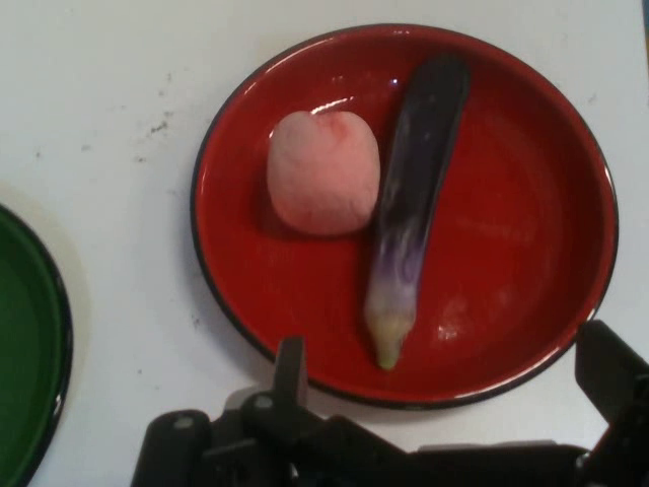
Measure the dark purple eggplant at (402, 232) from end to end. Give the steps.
Real size ~ 18.7 cm
Edges: (376, 349), (444, 55)
Size in pixels = sqrt((444 - 376)**2 + (349 - 55)**2) = 302 px
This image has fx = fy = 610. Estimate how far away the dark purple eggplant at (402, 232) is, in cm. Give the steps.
Depth = focal length * real size / size in pixels = 610 * 18.7 / 302 = 37.8 cm
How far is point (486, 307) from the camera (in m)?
0.362
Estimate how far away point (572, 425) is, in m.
0.337
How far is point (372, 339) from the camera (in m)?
0.346
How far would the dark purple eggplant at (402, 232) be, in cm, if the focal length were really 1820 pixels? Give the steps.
Depth = focal length * real size / size in pixels = 1820 * 18.7 / 302 = 112.7 cm
